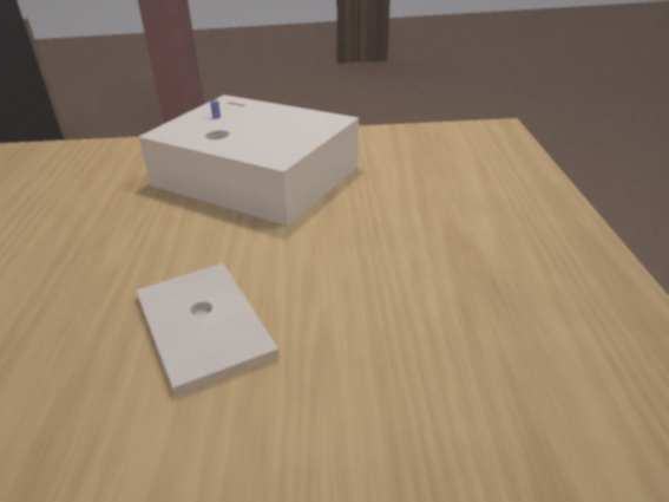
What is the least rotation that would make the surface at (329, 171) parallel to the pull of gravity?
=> 0 deg
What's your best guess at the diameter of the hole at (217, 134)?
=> 3 cm
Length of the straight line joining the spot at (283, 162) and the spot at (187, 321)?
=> 19 cm
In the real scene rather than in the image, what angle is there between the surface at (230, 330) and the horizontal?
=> 0 deg
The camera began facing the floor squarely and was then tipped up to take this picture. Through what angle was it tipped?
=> 56 deg
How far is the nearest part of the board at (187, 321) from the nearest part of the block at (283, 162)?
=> 9 cm
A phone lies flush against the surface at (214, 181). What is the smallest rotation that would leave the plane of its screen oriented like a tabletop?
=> 90 deg
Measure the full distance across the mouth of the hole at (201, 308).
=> 2 cm
